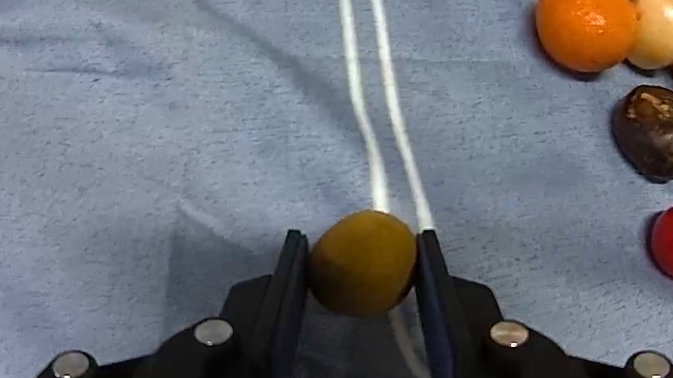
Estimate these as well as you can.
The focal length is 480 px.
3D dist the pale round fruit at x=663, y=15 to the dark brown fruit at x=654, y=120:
50 millimeters
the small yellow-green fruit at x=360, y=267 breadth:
25 millimeters
